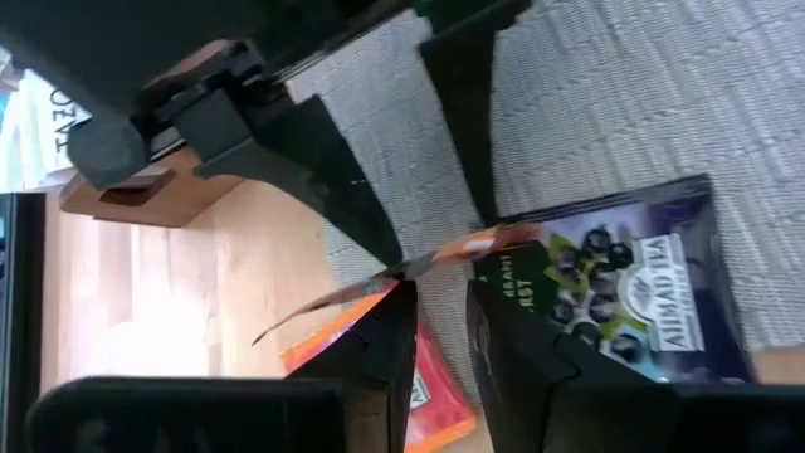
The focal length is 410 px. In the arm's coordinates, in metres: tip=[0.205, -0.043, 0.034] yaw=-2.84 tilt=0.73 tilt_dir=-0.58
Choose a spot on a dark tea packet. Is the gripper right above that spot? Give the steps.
Dark tea packet: at (619, 276)
Where the gripper would land: (495, 304)
Gap right in the picture ≈ 0.041 m
Gap up in the picture ≈ 0.008 m
Picture right, in the arm's axes = (cos(yaw), sin(yaw)) = (cos(-2.84), sin(-2.84)) = (-0.955, -0.297)
Picture up, in the arm's axes = (-sin(yaw), cos(yaw)) = (0.297, -0.955)
Move = gap right · picture right + gap up · picture up = 0.041 · (-0.955, -0.297) + 0.008 · (0.297, -0.955) = (-0.037, -0.020) m
Goal = tip + move = (0.205, -0.043) + (-0.037, -0.020) = (0.168, -0.063) m
Distance to move = √((-0.037)² + (-0.020)²) = 0.042 m
Lined up (within 0.02 m)? 0.042 ≥ 0.02, so no
